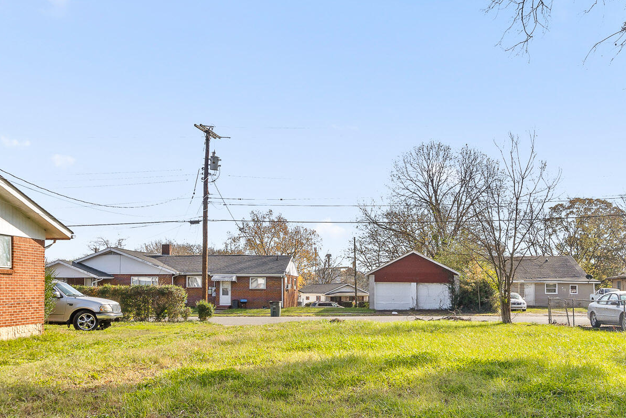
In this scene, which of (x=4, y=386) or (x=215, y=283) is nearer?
(x=4, y=386)

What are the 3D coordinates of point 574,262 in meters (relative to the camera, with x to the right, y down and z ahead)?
(24.33, 5.14, 47.08)

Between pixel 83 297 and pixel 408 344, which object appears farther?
pixel 83 297

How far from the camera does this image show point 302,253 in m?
59.7

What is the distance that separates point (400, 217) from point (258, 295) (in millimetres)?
14726

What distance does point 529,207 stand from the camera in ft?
70.9

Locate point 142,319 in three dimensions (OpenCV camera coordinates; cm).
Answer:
(-773, 518, 2400)

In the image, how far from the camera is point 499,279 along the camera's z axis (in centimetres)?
2191

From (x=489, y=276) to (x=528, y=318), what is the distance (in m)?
3.58

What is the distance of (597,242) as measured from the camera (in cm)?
5392

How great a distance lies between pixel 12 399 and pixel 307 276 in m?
60.2

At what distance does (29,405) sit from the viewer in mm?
6281

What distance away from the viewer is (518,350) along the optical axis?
1016cm

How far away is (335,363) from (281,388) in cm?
205

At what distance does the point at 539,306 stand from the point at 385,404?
43913 millimetres

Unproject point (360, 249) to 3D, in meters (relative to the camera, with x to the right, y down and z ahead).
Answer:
(5.00, 4.37, 52.99)

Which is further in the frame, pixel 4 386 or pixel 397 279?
pixel 397 279

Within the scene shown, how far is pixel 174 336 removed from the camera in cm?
1502

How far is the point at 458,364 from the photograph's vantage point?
8556 millimetres

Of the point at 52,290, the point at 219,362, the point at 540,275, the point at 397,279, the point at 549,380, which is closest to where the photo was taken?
the point at 549,380

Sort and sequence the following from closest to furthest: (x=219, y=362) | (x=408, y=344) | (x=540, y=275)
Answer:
(x=219, y=362), (x=408, y=344), (x=540, y=275)

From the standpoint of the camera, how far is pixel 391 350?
1056 centimetres

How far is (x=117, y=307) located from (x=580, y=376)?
16.7 metres
